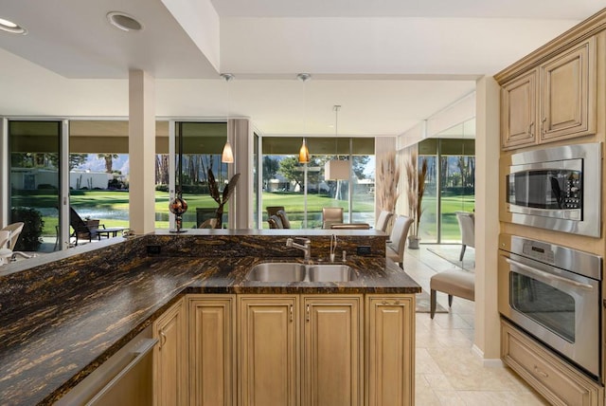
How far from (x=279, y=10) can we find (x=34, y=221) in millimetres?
6432

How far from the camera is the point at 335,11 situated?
2312mm

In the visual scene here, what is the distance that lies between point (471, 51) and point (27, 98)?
19.6ft

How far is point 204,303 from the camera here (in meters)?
1.73

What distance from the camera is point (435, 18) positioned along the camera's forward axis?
237 centimetres

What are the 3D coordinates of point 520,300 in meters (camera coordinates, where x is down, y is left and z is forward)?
(0.69, -1.55, 2.16)

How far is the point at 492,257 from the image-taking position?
2410mm

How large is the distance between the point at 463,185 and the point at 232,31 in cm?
409

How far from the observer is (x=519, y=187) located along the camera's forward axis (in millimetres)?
2139

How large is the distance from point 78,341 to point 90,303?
45 cm

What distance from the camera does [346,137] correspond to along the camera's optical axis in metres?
7.73

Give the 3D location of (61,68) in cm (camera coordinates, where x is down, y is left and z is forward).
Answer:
(-107, 193, 242)

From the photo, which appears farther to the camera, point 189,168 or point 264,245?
point 189,168

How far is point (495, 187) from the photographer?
240cm

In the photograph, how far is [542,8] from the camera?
2238mm

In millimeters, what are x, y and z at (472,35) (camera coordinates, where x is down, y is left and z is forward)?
(-1309, -1324, 2377)

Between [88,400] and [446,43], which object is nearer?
[88,400]

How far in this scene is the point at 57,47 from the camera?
2.06 meters

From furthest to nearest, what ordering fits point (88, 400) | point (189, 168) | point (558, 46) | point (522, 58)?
1. point (189, 168)
2. point (522, 58)
3. point (558, 46)
4. point (88, 400)

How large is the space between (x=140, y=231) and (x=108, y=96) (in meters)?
3.11

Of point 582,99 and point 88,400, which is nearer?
point 88,400

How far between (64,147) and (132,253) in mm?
5163

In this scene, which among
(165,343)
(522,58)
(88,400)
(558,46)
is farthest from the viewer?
(522,58)
